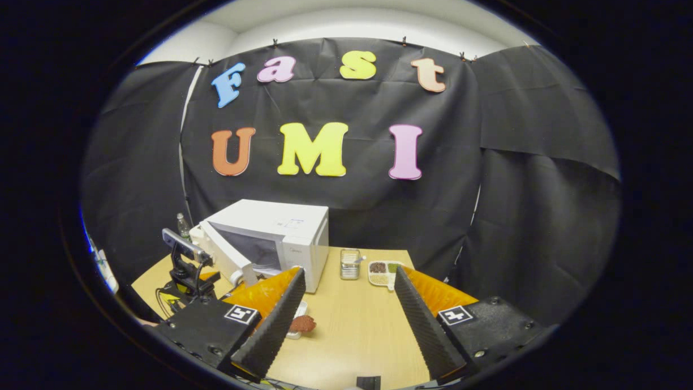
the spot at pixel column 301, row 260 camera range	0.469 m
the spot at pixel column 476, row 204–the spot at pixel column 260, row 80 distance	1.490 m
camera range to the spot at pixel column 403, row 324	0.384 m
